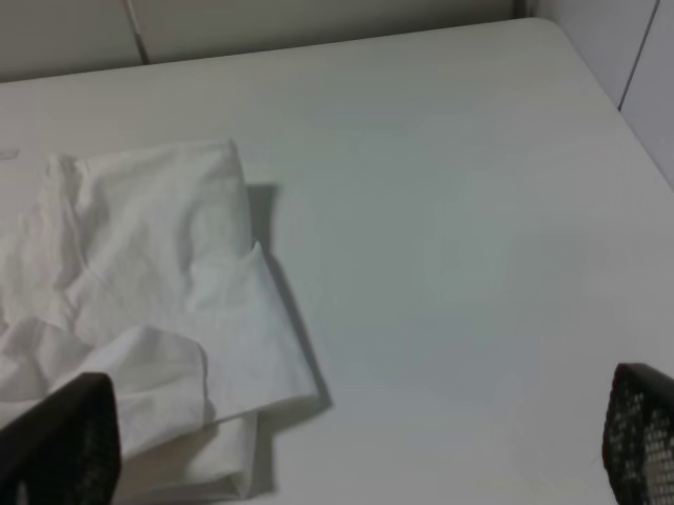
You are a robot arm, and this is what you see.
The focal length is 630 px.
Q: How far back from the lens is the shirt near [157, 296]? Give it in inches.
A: 17.8
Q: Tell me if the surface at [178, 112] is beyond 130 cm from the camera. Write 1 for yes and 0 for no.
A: 0
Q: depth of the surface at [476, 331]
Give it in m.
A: 0.428
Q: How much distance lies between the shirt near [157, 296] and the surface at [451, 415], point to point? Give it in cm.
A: 21.8
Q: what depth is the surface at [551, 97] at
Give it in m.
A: 0.585
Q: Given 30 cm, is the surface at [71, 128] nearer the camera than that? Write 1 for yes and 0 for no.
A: 0
